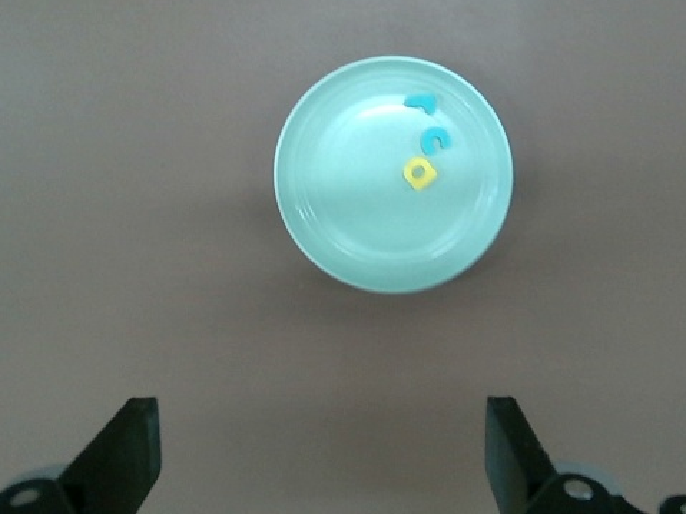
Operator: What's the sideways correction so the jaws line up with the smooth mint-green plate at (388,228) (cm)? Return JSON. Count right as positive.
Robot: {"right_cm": 3.5}
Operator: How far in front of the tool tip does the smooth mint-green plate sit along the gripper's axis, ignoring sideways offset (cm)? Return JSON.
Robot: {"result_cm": 32.2}
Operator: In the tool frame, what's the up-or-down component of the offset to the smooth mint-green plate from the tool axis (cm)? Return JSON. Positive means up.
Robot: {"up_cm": 0.9}
